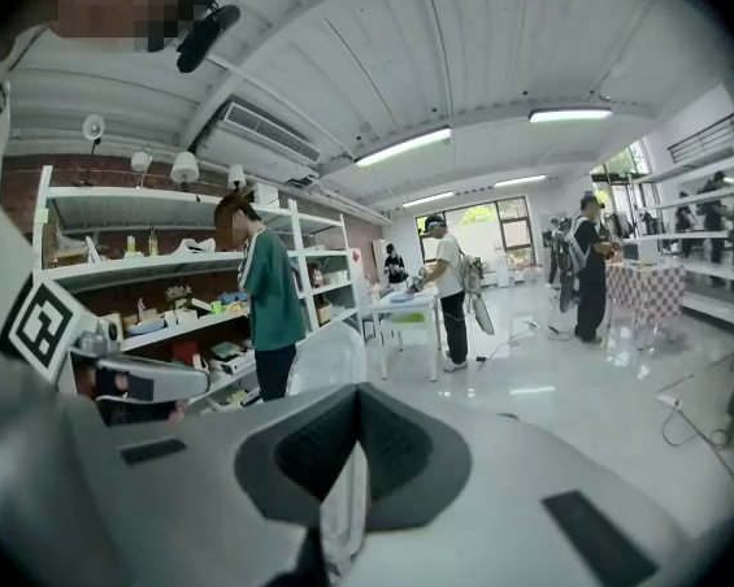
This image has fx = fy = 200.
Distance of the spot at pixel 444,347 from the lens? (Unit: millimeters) Roughly 2400 mm.
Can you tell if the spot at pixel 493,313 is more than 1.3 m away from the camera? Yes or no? Yes.
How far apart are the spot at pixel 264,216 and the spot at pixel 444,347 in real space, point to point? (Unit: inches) Roughly 100.9 in.
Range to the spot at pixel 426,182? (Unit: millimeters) Roughly 3843 mm.
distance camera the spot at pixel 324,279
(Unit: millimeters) Roughly 2416 mm.
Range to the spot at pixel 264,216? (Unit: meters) Roughly 1.679 m.
